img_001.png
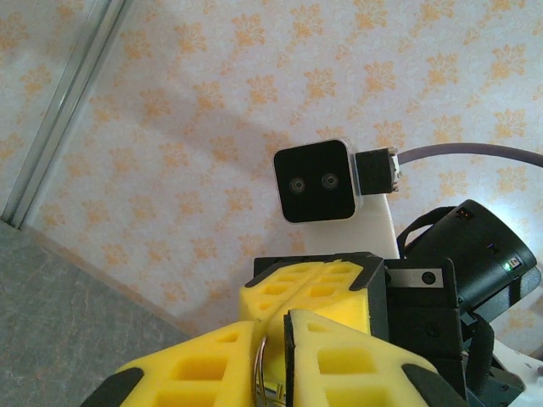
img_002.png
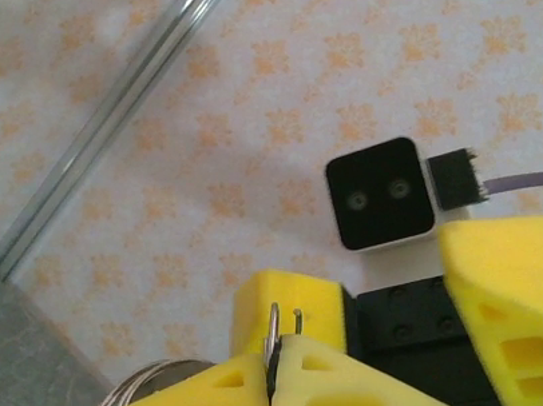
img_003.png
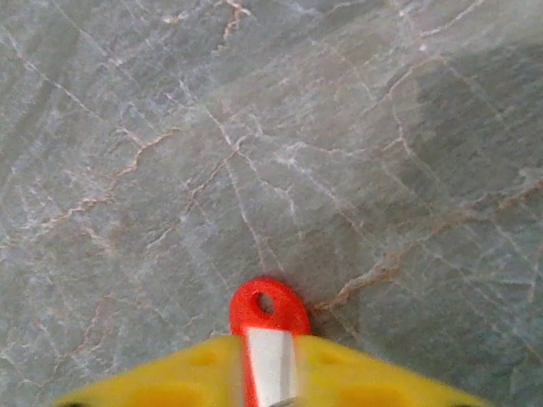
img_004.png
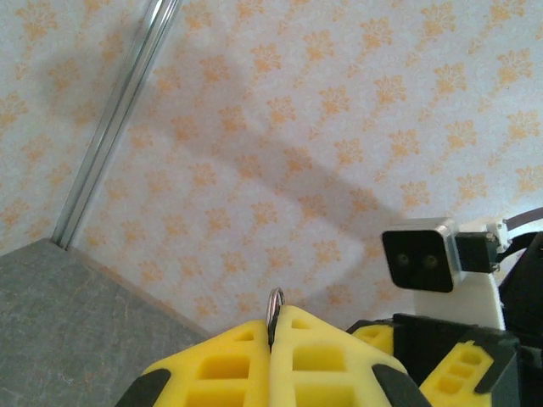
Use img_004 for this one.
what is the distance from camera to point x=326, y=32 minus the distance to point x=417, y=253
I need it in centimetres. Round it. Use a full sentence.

Point x=326, y=32 is farther from the camera than point x=417, y=253 by 36 centimeters.

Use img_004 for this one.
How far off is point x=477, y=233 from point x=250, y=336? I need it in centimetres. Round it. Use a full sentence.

The distance from point x=250, y=336 to point x=477, y=233 is 17 centimeters.

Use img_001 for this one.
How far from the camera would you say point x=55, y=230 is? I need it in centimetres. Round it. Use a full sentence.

Point x=55, y=230 has a depth from the camera of 67 centimeters.

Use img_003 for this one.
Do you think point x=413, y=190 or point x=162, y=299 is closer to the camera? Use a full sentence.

Comparing point x=413, y=190 with point x=162, y=299, the nearer to the camera is point x=413, y=190.

